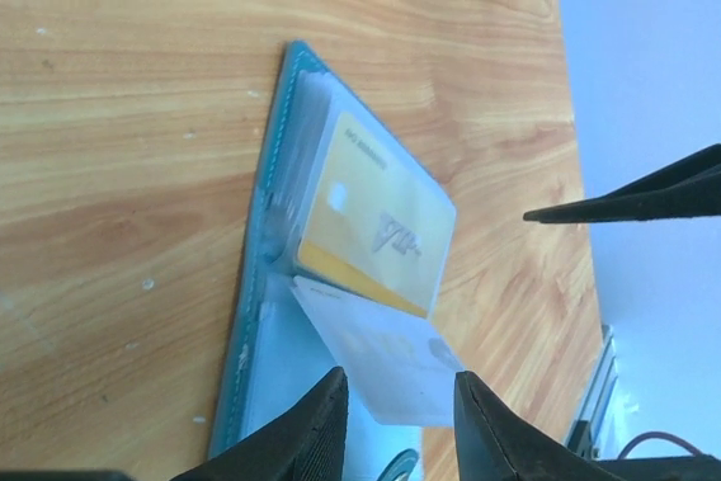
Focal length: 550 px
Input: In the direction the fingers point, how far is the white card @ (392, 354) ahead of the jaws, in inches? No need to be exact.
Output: 1
